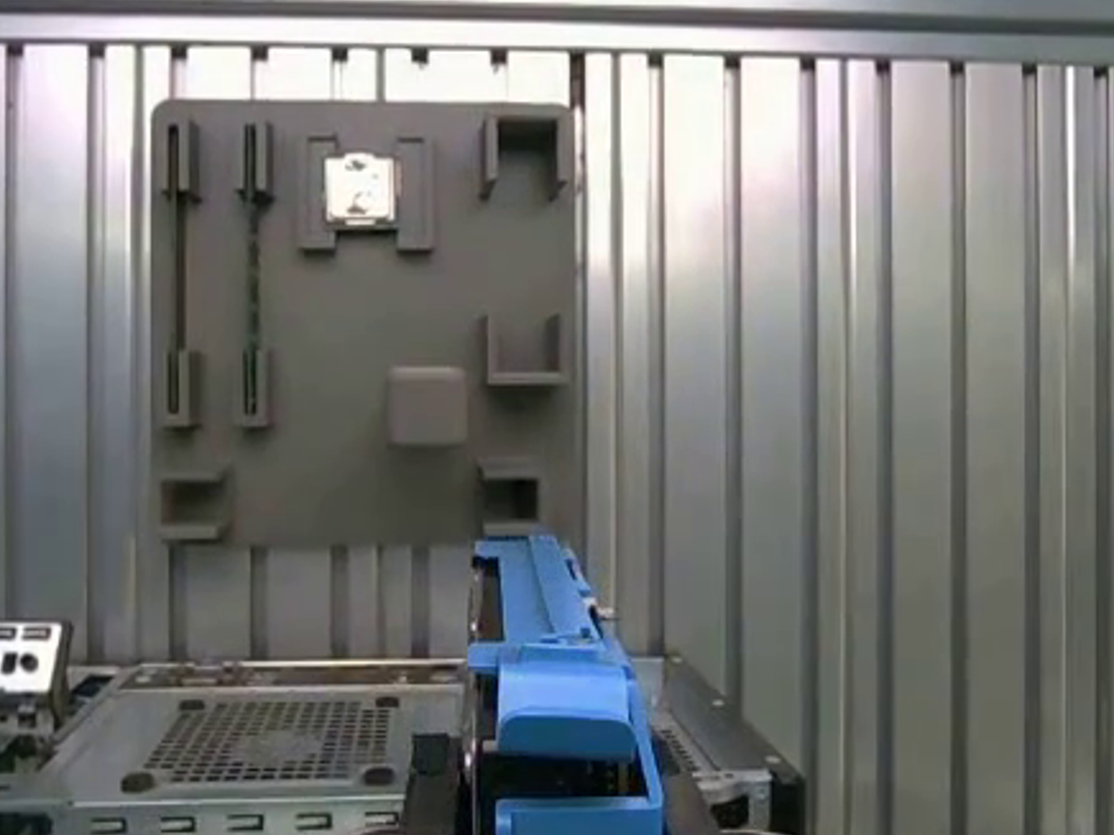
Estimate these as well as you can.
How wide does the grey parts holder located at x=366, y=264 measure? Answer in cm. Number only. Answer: 20.3
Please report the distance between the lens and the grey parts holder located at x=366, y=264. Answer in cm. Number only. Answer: 49.4
